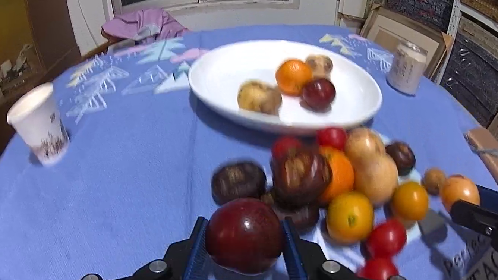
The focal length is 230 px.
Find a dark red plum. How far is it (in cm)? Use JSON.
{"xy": [244, 236], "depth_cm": 9.5}
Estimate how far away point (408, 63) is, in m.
0.287
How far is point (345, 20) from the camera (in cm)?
121.7
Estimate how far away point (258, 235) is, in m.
0.096
